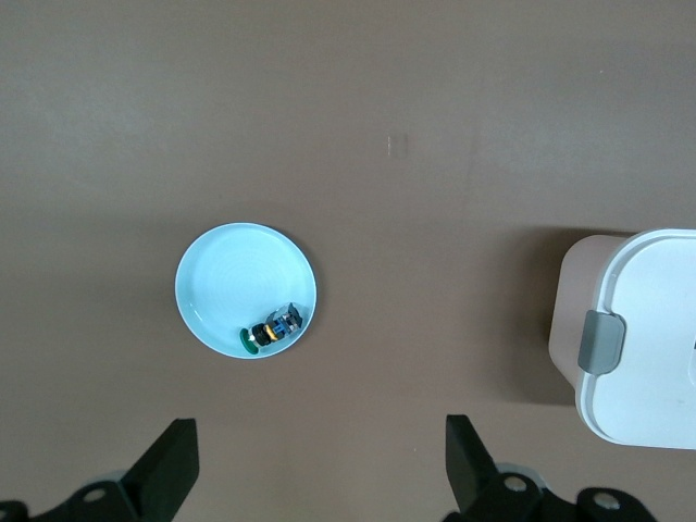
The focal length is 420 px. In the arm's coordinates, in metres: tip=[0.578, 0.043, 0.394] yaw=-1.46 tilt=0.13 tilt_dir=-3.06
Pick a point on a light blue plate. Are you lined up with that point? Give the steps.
Light blue plate: pixel (243, 271)
Where the gripper would land: (344, 245)
Gap right in the picture ≈ -0.138 m
Gap up in the picture ≈ -0.033 m
Picture right, in the arm's axes = (cos(yaw), sin(yaw)) = (cos(-1.46), sin(-1.46)) = (0.111, -0.994)
Picture up, in the arm's axes = (-sin(yaw), cos(yaw)) = (0.994, 0.111)
Move = gap right × picture right + gap up × picture up = -0.138 × (0.111, -0.994) + (-0.033) × (0.994, 0.111) = (-0.048, 0.134) m
New position = tip + move = (0.578, 0.043) + (-0.048, 0.134) = (0.530, 0.177) m
Distance to move = √((-0.048)² + 0.134²) = 0.142 m
Lined up (within 0.02 m)? 0.142 ≥ 0.02, so no
